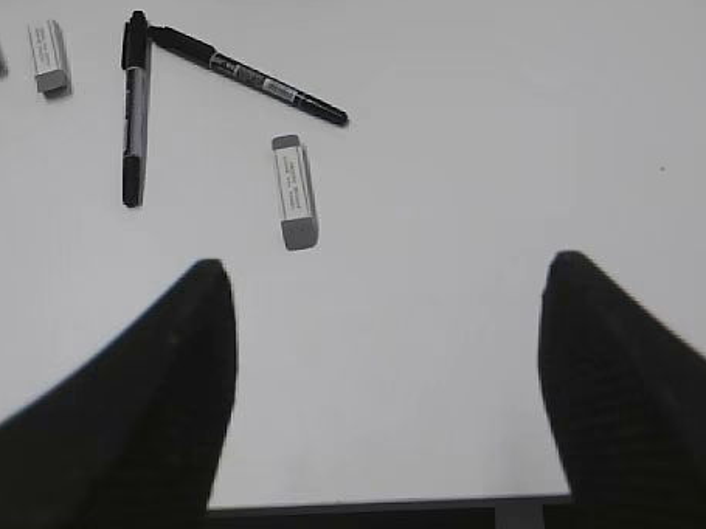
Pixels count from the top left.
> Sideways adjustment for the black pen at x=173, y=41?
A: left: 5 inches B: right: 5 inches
A: left: 5 inches
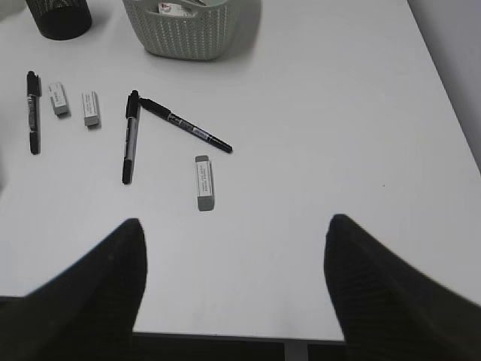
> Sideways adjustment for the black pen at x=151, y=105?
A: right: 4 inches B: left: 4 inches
B: left: 4 inches
